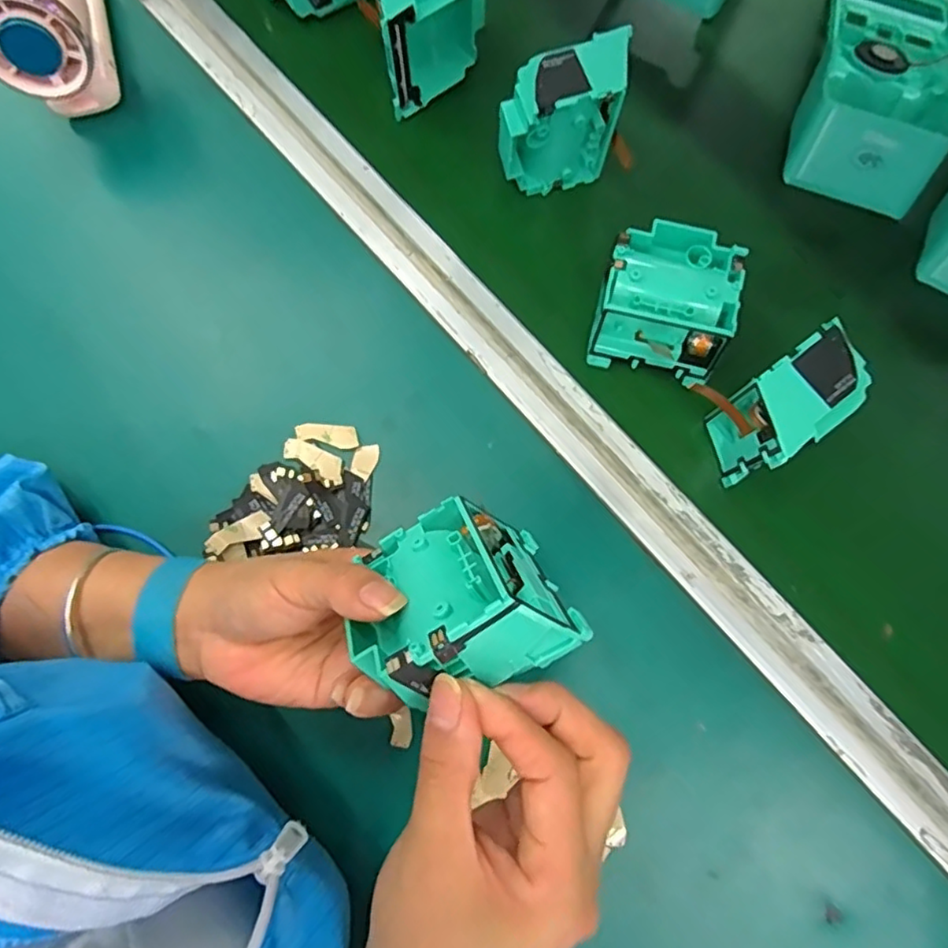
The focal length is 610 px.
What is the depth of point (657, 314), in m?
0.342
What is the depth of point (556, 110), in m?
0.351
